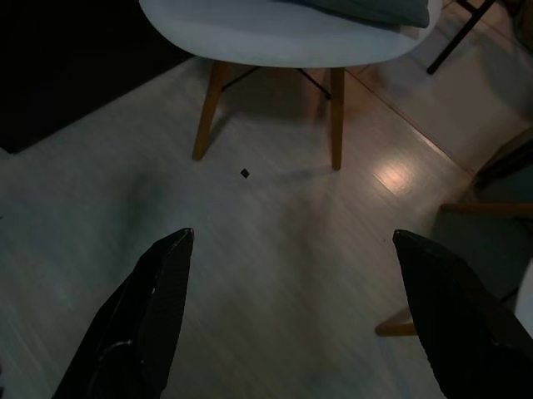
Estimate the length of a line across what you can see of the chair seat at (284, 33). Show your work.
True size ≈ 36.9 cm
Edge pixels: (161, 33), (428, 33)
Size in the image = 428 - 161 = 267 px
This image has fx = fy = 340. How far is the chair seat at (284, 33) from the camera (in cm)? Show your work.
Distance from the camera = focal length · true size / size in the image = 340 · 36.9 / 267 = 47.0 cm
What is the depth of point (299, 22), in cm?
46.7
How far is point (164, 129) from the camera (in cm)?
90.6
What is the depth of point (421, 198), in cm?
88.7
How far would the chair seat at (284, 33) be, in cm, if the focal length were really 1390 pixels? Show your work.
Distance from the camera = focal length · true size / size in the image = 1390 · 36.9 / 267 = 192.1 cm
